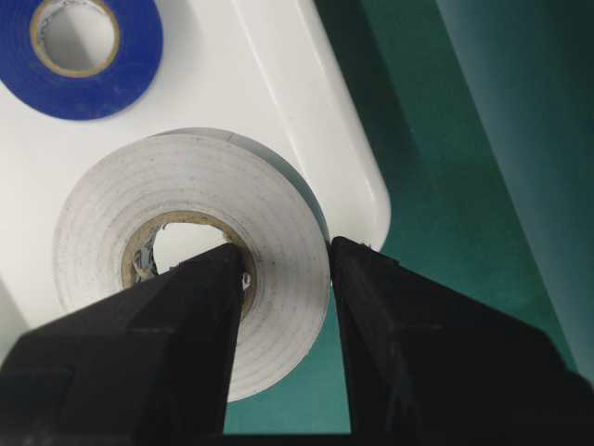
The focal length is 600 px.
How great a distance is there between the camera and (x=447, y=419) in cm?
7.8

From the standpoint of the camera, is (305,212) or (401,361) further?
(305,212)

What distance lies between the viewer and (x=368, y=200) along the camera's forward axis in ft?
0.922

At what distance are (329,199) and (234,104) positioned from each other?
2.68 inches

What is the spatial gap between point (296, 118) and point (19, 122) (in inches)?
5.16

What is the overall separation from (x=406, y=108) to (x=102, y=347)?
271 mm

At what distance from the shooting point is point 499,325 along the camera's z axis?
8.9cm

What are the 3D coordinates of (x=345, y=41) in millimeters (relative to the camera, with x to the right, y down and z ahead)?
(27, -99, 313)

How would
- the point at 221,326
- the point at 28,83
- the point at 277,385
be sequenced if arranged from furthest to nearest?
the point at 277,385 > the point at 28,83 > the point at 221,326

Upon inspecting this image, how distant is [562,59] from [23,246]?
30.1 cm

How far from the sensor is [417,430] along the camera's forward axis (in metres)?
0.079

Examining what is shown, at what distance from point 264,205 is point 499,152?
236mm

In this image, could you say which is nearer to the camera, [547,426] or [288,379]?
[547,426]

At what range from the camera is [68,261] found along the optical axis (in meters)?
0.149

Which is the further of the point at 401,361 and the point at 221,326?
the point at 221,326

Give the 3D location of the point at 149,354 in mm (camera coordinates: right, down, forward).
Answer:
(-20, 17, 84)

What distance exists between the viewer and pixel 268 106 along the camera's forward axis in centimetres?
30.4

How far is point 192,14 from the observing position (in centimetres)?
28.9

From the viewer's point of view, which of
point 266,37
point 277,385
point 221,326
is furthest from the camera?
point 277,385

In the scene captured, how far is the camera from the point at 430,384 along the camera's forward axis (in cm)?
7.9

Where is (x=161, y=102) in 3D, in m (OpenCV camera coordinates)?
(-0.064, -0.062, 0.290)

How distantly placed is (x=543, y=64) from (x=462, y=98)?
0.161 ft

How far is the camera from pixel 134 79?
0.270 m
